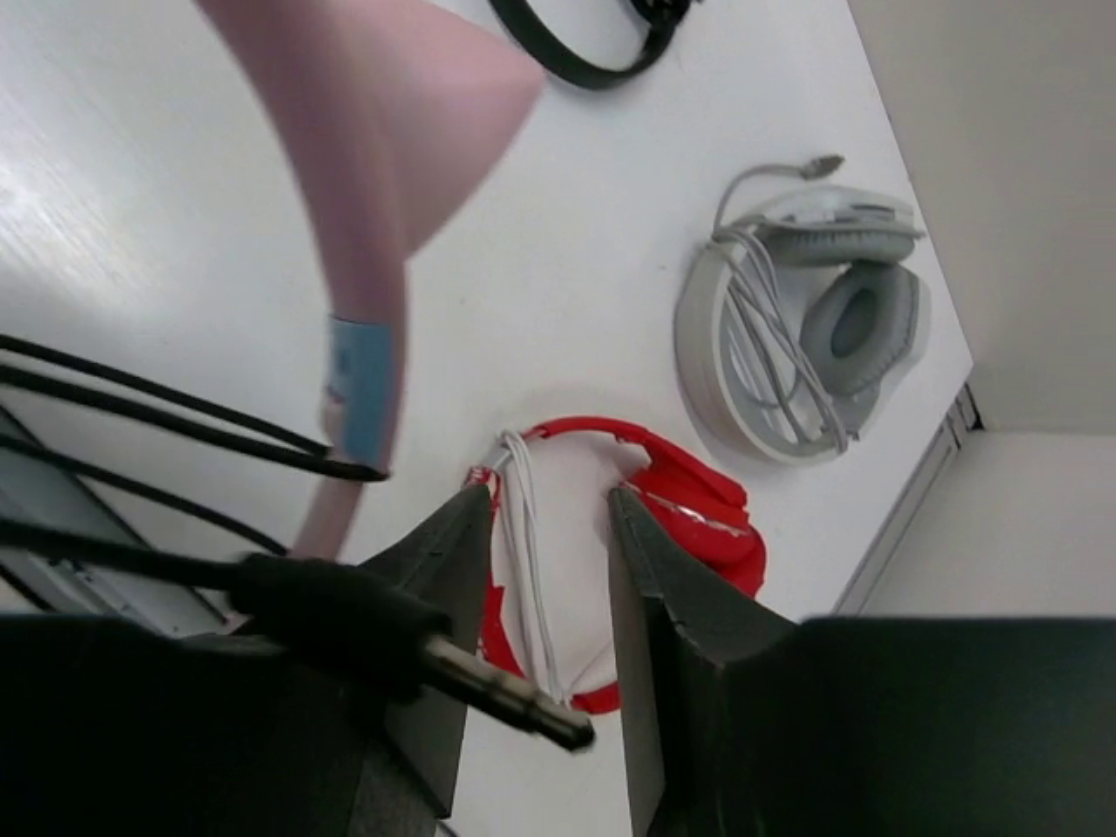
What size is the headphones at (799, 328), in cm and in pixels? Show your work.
Actual size ~ 19.2 cm
Edge pixels: (751, 443), (858, 191)
Size in pixels = sqrt((858 - 751)**2 + (443 - 191)**2) = 274 px
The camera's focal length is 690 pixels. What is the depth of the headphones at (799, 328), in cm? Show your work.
Depth = focal length * actual size / size in pixels = 690 * 19.2 / 274 = 48.4 cm
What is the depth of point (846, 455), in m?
0.620
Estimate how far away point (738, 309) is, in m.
0.501
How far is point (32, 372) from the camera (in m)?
0.273
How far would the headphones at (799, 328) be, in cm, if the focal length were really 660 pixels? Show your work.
Depth = focal length * actual size / size in pixels = 660 * 19.2 / 274 = 46.2 cm
